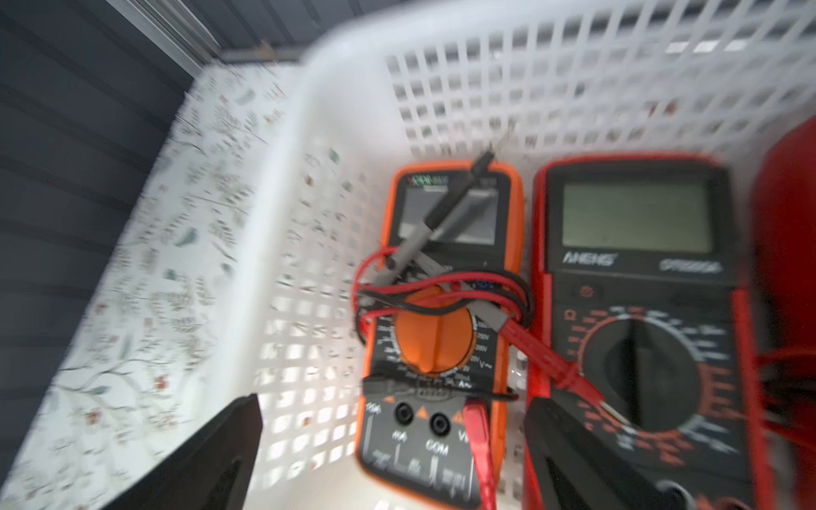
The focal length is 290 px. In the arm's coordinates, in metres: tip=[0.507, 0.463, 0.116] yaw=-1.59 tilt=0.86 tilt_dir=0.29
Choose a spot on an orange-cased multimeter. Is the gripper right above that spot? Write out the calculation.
Orange-cased multimeter: pixel (446, 351)
Going straight down, the gripper lands at: (431, 397)
Gap right in the picture ≈ 0.009 m
Gap up in the picture ≈ 0.020 m
Picture right, in the arm's axes = (cos(yaw), sin(yaw)) = (cos(-1.59), sin(-1.59)) = (-0.019, -1.000)
Picture up, in the arm's axes = (-sin(yaw), cos(yaw)) = (1.000, -0.019)
Move = gap right * picture right + gap up * picture up = 0.009 * (-0.019, -1.000) + 0.020 * (1.000, -0.019) = (0.020, -0.009) m
New position = tip + move = (0.507, 0.463) + (0.020, -0.009) = (0.527, 0.454) m
Length of the move = sqrt(0.020^2 + (-0.009)^2) = 0.022 m
Lined up (within 0.02 m)? 0.022 >= 0.02, so no
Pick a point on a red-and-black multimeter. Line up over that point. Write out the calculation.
Red-and-black multimeter: pixel (641, 300)
Going straight down, the gripper lands at: (431, 397)
Gap right in the picture ≈ 0.099 m
Gap up in the picture ≈ 0.042 m
Picture right, in the arm's axes = (cos(yaw), sin(yaw)) = (cos(-1.59), sin(-1.59)) = (-0.019, -1.000)
Picture up, in the arm's axes = (-sin(yaw), cos(yaw)) = (1.000, -0.019)
Move = gap right * picture right + gap up * picture up = 0.099 * (-0.019, -1.000) + 0.042 * (1.000, -0.019) = (0.040, -0.100) m
New position = tip + move = (0.507, 0.463) + (0.040, -0.100) = (0.547, 0.363) m
Length of the move = sqrt(0.040^2 + (-0.100)^2) = 0.108 m
Lined up already (within 0.02 m)? 0.108 >= 0.02, so no
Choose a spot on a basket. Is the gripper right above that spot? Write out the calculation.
Basket: pixel (692, 77)
Going straight down, the gripper lands at: (431, 397)
Gap right in the picture ≈ 0.133 m
Gap up in the picture ≈ 0.136 m
Picture right, in the arm's axes = (cos(yaw), sin(yaw)) = (cos(-1.59), sin(-1.59)) = (-0.019, -1.000)
Picture up, in the arm's axes = (-sin(yaw), cos(yaw)) = (1.000, -0.019)
Move = gap right * picture right + gap up * picture up = 0.133 * (-0.019, -1.000) + 0.136 * (1.000, -0.019) = (0.133, -0.136) m
New position = tip + move = (0.507, 0.463) + (0.133, -0.136) = (0.640, 0.327) m
Length of the move = sqrt(0.133^2 + (-0.136)^2) = 0.190 m
Lined up (within 0.02 m)? 0.190 >= 0.02, so no
